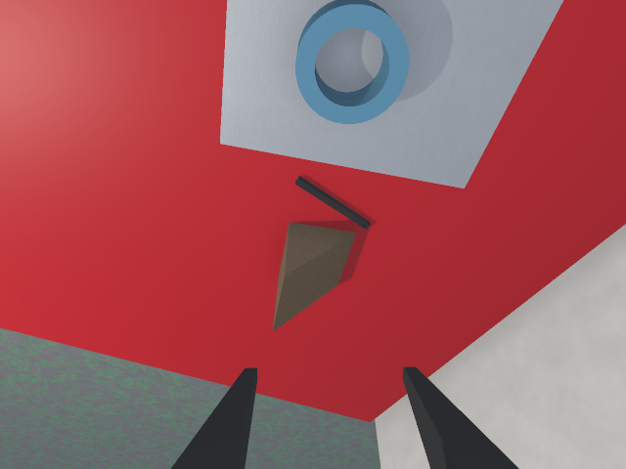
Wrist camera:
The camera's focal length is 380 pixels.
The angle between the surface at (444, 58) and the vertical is 90 degrees.
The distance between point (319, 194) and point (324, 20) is 223 mm.
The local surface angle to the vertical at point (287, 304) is 42 degrees.
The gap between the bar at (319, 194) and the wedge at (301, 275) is 19 mm.
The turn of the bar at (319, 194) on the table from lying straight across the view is 37 degrees.
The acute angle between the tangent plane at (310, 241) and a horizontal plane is 90 degrees.
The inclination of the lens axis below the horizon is 51 degrees.
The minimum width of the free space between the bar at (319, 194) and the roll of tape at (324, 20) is 104 mm.
